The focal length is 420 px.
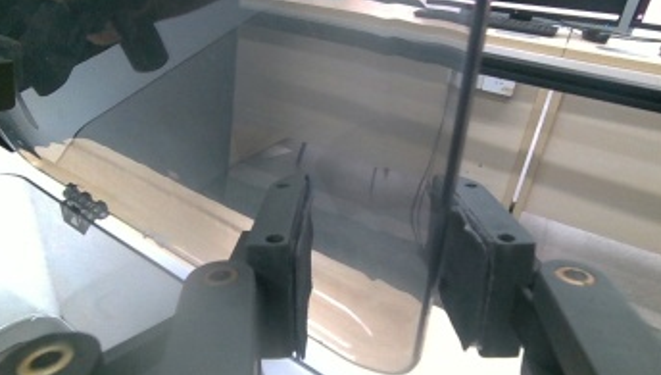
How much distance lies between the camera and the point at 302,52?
9.5 cm

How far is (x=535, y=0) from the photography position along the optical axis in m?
1.334

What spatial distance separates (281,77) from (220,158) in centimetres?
4.9

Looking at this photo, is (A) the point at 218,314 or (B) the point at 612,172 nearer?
(A) the point at 218,314

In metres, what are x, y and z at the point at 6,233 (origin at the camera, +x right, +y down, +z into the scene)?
(-0.176, 0.025, 0.229)

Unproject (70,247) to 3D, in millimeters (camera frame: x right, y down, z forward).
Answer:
(-132, 30, 213)

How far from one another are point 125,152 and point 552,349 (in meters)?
0.171

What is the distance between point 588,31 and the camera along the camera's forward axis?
123.7 centimetres

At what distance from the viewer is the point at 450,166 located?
0.083 meters

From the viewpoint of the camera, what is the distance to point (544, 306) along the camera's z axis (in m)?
0.064

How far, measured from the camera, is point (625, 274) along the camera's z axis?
1450 mm

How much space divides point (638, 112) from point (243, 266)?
1.259 m

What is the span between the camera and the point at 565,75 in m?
0.764

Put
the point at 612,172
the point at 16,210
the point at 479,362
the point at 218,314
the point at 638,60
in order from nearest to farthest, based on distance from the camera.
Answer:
the point at 218,314 < the point at 16,210 < the point at 479,362 < the point at 638,60 < the point at 612,172

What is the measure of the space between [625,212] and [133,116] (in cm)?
132.7

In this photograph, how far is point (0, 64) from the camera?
178mm

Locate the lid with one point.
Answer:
[344, 97]

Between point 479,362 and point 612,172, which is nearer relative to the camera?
point 479,362
